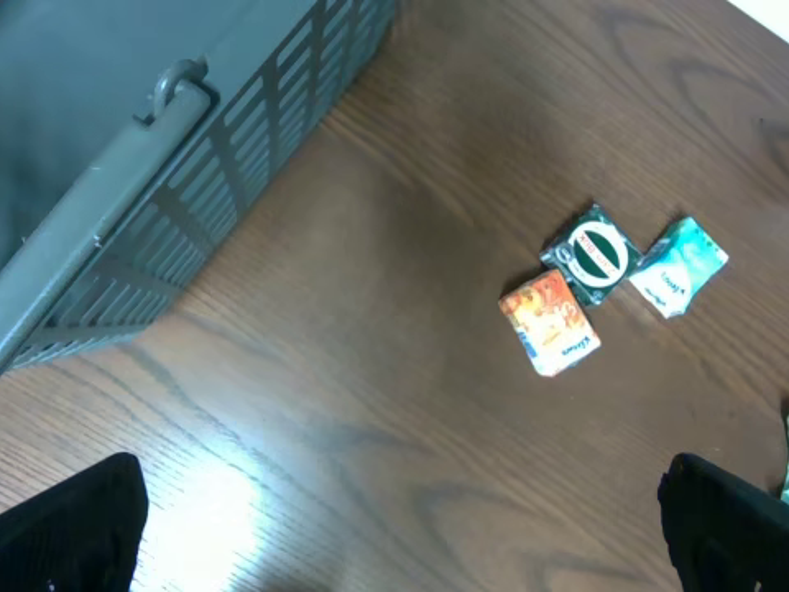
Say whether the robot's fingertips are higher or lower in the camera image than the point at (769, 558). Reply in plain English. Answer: In the camera image, the robot's fingertips appear higher than the point at (769, 558).
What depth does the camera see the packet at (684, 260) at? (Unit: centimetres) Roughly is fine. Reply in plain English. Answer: It's roughly 45 cm from the lens.
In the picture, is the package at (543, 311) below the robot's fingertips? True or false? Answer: False.
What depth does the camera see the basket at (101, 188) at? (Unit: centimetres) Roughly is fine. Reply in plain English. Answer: It's roughly 18 cm from the lens.
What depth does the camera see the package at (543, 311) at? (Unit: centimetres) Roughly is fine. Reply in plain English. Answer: It's roughly 43 cm from the lens.
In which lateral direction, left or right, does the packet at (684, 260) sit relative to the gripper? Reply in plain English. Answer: Right.
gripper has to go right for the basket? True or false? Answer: false
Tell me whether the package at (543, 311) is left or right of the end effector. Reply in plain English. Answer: Right, that's it.
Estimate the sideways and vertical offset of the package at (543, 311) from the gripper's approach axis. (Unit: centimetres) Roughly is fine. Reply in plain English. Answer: Go 12 cm right and 13 cm down.
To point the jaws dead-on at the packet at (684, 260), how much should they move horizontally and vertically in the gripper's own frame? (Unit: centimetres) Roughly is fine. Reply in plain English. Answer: It's 24 cm right and 10 cm down.
